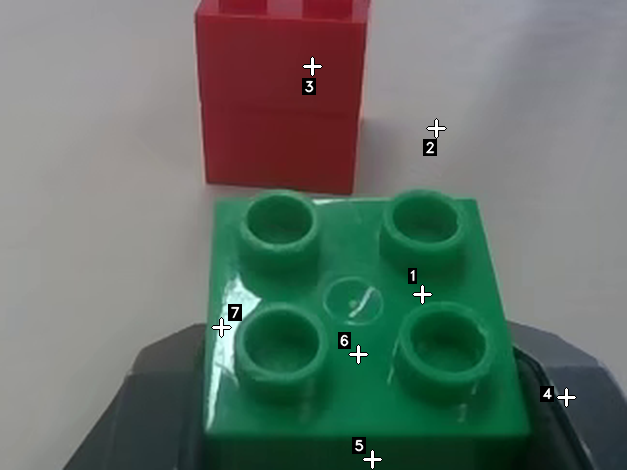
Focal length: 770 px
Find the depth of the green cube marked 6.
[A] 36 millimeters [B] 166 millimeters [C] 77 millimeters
C
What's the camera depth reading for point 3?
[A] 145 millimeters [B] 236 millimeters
A
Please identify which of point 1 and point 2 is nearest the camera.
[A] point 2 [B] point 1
B
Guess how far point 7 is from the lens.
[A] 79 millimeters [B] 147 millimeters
A
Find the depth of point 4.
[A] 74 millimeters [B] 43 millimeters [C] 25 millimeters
A
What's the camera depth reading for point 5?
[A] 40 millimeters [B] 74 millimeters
B
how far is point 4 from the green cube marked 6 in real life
20 millimeters.
